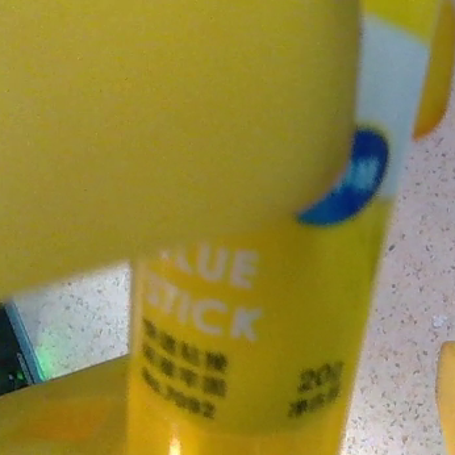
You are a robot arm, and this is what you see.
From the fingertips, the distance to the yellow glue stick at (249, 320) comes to 6 cm.
